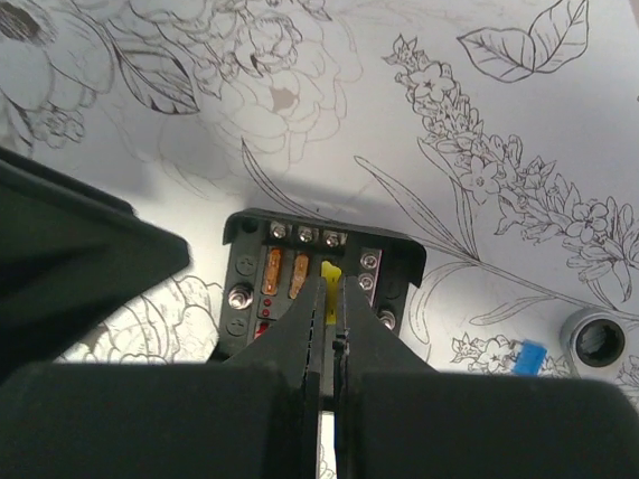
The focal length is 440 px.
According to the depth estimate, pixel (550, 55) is 21.0 cm from the camera.
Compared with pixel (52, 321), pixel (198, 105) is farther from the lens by 8.2 cm.
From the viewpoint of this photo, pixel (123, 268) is 14.4 cm away.
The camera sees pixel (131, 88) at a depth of 21.3 cm.
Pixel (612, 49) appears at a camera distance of 20.9 cm.
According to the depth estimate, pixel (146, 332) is 23.0 cm from the camera.
